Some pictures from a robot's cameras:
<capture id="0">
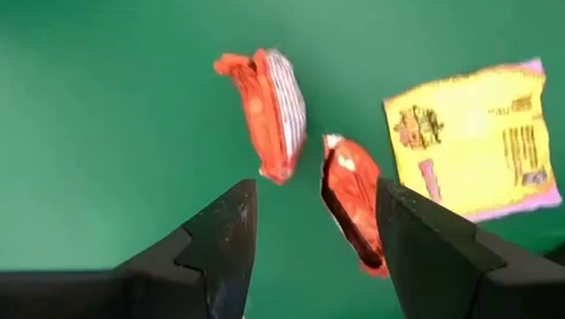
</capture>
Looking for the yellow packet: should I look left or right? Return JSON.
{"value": "right"}
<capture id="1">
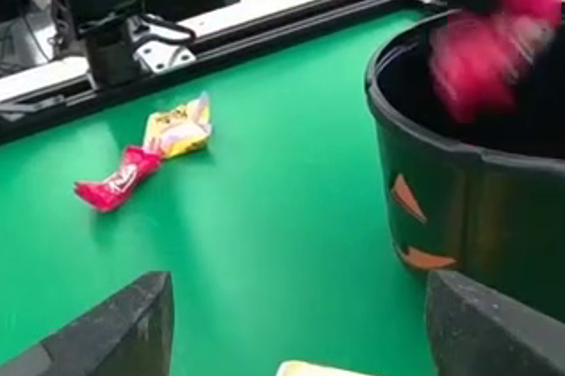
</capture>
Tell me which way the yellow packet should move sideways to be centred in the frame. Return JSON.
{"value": "right"}
